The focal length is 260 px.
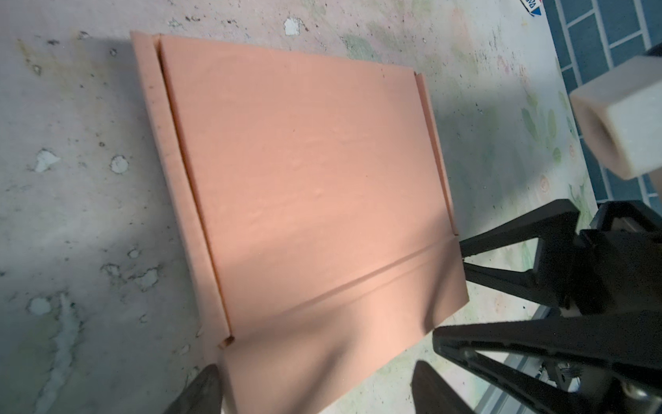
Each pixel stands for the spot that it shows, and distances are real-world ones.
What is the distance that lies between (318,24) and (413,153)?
0.111 meters

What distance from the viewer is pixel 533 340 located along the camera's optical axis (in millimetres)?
112

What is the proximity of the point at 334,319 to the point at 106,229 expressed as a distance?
0.102 meters

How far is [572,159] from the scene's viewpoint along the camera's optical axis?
1.566 ft

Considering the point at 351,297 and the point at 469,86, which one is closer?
the point at 351,297

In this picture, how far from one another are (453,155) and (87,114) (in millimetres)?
271

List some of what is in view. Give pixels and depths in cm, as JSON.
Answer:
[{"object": "narrow side strip", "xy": [180, 167], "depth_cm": 8.7}]

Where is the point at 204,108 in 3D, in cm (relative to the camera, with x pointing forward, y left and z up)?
(9.5, 4.6, 3.3)

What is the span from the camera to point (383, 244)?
0.135 metres

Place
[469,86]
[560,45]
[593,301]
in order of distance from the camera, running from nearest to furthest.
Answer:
[593,301], [469,86], [560,45]

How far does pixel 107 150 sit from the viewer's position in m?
0.110

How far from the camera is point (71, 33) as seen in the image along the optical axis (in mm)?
110

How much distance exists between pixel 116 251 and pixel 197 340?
5.1 cm

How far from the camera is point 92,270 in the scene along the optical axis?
100 mm

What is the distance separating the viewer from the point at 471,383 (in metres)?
0.228

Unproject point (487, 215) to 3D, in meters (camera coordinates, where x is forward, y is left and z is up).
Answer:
(0.288, -0.162, -0.010)

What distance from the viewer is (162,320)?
111mm

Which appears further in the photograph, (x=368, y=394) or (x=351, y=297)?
(x=368, y=394)
